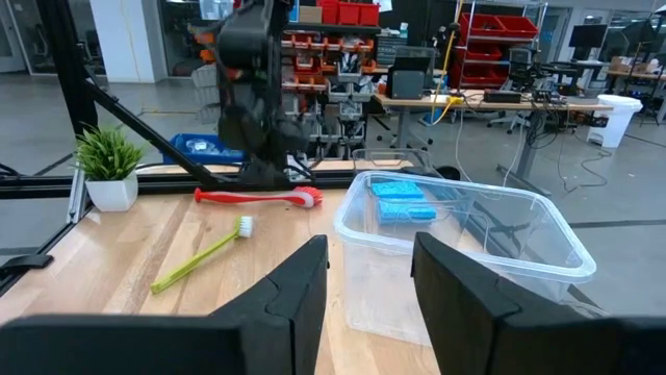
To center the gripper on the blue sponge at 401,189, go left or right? right
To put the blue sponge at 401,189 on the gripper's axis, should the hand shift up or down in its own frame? down
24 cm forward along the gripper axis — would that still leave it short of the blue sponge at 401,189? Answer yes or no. yes
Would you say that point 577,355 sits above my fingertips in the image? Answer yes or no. no
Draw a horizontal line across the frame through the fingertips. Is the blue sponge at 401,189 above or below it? above
